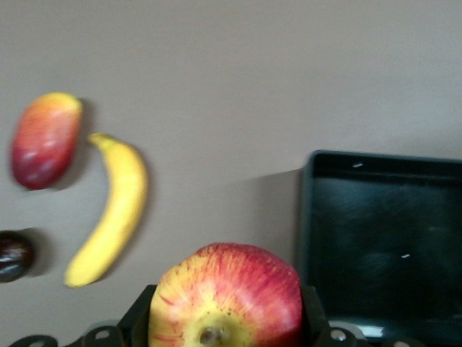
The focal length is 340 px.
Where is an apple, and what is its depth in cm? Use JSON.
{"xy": [226, 317], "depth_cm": 12.2}
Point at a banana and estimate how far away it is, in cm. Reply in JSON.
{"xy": [111, 211], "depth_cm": 39.2}
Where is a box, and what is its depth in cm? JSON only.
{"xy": [412, 243], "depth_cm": 43.9}
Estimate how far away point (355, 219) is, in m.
0.437
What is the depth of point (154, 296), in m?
0.135
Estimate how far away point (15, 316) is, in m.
0.420
